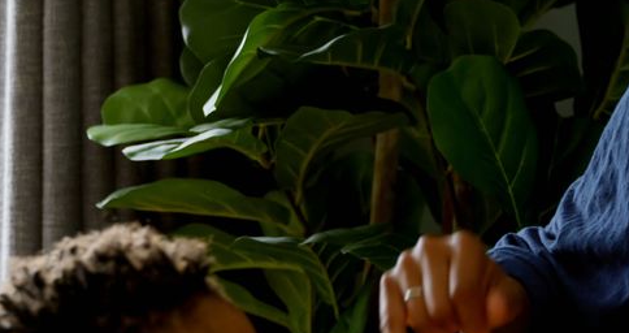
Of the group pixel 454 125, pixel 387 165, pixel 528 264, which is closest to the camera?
pixel 528 264

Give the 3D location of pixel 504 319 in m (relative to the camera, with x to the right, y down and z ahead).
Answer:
(0.16, 0.13, 1.30)

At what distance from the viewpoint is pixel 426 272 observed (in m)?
1.26

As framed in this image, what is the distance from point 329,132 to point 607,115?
0.45 m

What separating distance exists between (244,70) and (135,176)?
51 cm

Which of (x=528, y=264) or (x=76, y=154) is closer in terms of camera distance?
(x=528, y=264)

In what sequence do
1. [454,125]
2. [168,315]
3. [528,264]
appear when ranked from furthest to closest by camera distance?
1. [454,125]
2. [528,264]
3. [168,315]

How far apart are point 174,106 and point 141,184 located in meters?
0.31

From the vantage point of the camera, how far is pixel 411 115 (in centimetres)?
217

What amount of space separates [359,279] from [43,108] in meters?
0.59

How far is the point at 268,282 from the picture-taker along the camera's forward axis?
241cm

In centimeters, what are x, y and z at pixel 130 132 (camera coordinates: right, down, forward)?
(-25, -5, 212)

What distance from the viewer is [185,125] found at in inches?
86.9

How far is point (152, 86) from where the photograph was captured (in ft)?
7.37

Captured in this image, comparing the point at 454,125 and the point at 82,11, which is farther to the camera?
the point at 82,11

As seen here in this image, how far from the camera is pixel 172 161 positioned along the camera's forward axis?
2.51 meters

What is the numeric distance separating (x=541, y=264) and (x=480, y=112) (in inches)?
20.9

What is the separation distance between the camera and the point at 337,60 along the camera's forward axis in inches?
77.0

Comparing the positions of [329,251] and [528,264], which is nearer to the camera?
[528,264]

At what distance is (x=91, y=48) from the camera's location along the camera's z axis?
96.5 inches

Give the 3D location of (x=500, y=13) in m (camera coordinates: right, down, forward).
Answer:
(0.25, -0.21, 2.04)

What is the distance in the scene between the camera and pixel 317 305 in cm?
227

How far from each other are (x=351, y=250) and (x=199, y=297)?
86cm
